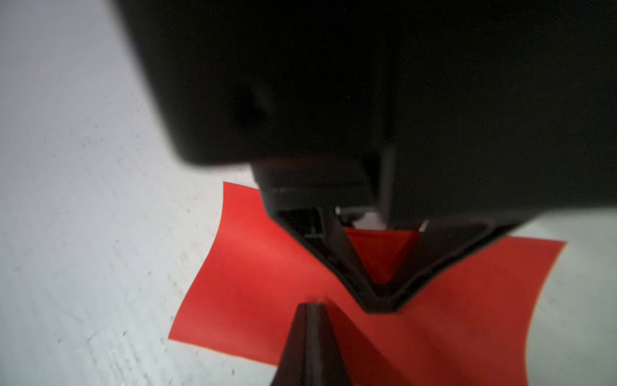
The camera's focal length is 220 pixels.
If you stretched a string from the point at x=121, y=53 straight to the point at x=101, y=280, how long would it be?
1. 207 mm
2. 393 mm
1. 207 mm
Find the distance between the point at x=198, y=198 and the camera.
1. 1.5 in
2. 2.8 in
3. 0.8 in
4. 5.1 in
4. 5.1 in
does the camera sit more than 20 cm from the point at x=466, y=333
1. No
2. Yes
1. No
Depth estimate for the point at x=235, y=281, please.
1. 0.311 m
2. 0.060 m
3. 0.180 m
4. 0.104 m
4. 0.104 m
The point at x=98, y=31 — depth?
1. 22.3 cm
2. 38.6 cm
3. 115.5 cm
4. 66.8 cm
1. 22.3 cm
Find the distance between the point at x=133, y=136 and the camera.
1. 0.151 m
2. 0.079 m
1. 0.151 m
